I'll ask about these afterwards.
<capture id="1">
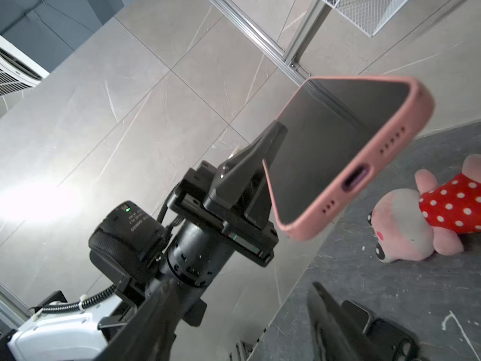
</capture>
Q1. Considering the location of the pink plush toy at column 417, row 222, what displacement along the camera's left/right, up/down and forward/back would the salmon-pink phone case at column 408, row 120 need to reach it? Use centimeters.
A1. 22.0 cm right; 9.5 cm down; 27.0 cm forward

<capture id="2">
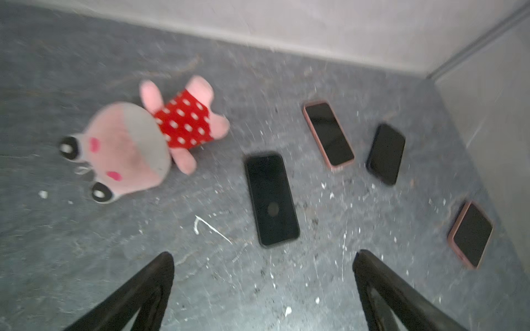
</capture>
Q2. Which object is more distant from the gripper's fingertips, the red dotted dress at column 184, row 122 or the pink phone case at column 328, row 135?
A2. the pink phone case

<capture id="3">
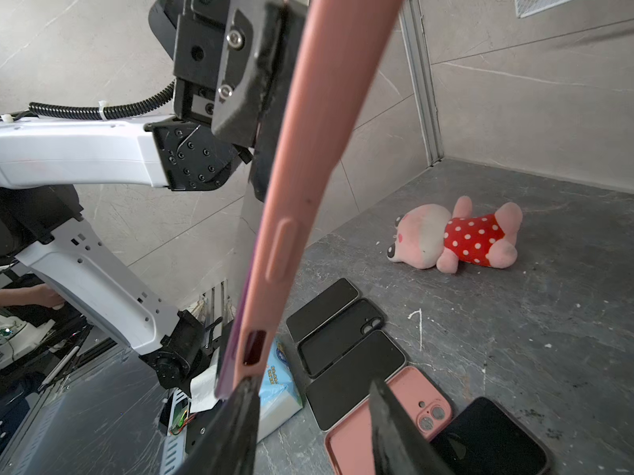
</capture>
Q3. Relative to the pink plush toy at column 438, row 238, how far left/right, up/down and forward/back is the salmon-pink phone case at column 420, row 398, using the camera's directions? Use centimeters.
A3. 7.5 cm left; 18.4 cm down; 11.4 cm back

